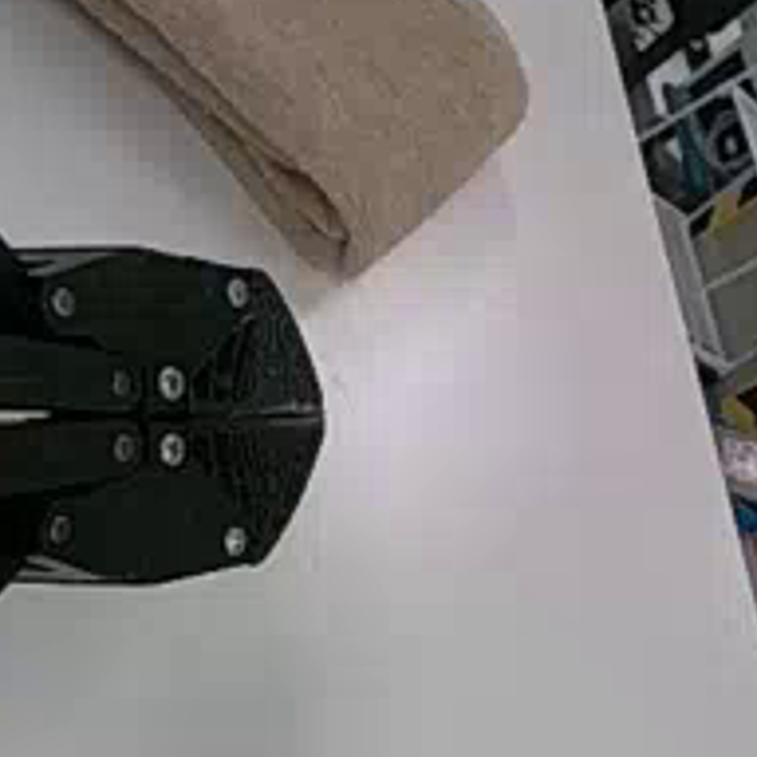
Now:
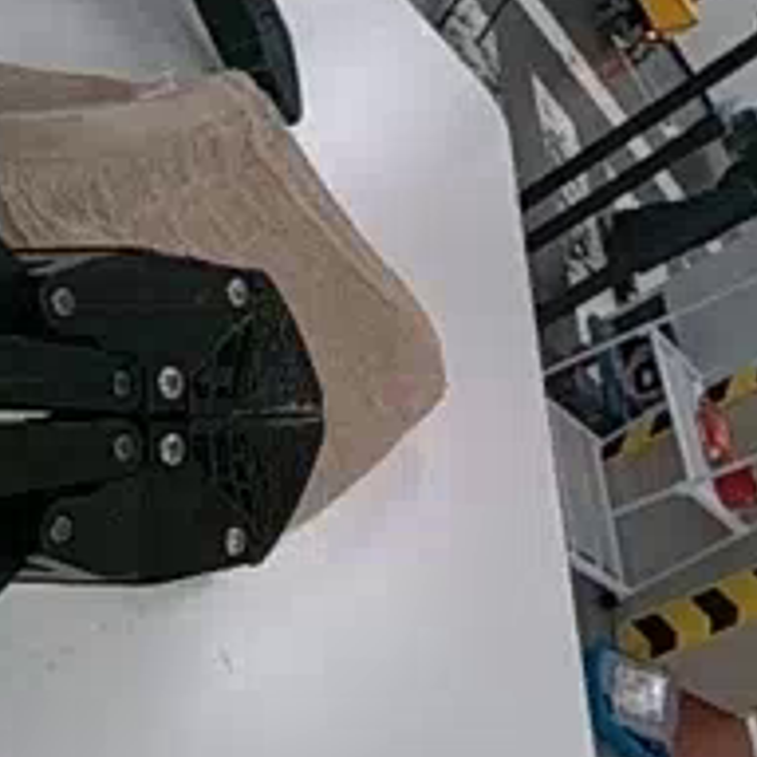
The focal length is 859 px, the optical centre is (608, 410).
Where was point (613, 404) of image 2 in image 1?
[696, 178]
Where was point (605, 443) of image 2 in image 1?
[692, 219]
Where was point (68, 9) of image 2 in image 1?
out of view
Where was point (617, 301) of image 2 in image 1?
[690, 66]
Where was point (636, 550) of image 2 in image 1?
[734, 323]
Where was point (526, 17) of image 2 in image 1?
out of view
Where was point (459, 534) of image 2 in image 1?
[560, 266]
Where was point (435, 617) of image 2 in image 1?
[547, 347]
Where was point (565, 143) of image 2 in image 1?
out of view
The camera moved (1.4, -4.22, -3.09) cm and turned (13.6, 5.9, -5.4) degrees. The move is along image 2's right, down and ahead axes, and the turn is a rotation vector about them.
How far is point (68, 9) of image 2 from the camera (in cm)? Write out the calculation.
Same point in image 1: out of view, so can't triangulate
Estimated depth ≈ 41.0 cm
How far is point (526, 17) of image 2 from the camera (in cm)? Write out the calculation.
Same point in image 1: out of view, so can't triangulate
Estimated depth ≈ 504.0 cm
